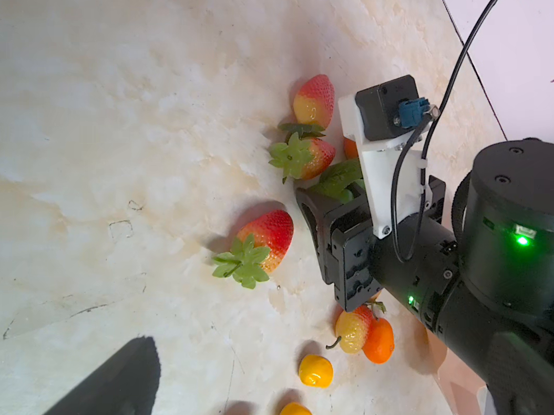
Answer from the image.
How far is the strawberry at (x=299, y=155) in front of your fingers, counting only the gripper's forward direction? A rough figure will do.
=> About 7 inches
Relative to the TCP, is the strawberry at (x=299, y=155) off to the right? (Y/N)
=> N
